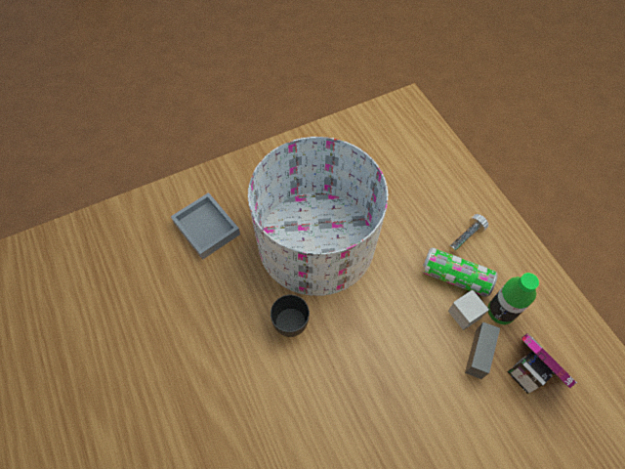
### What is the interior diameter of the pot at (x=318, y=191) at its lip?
23.8 centimeters

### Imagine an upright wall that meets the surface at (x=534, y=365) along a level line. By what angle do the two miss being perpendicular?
1°

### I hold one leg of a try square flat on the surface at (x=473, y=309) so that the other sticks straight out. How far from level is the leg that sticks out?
90°

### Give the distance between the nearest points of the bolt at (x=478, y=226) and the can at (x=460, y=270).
1.8 centimeters

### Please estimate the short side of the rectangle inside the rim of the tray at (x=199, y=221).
7.8 centimeters

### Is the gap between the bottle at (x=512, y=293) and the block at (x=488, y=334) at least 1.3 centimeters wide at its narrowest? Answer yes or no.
yes

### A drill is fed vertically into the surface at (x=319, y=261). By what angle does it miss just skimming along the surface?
0°

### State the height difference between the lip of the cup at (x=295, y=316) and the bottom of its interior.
5.2 centimeters

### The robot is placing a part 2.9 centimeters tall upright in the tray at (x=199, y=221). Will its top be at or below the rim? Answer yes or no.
no

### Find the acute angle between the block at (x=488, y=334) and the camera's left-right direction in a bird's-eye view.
68°

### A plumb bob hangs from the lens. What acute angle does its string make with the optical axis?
29°

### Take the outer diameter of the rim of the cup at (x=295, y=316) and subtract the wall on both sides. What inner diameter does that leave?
6.8 centimeters

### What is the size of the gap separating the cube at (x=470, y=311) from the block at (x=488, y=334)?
1.2 centimeters

